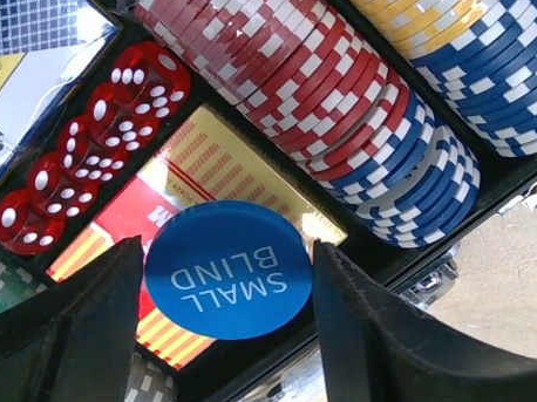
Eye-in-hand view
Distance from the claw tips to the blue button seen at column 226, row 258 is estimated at 0.3 inches.
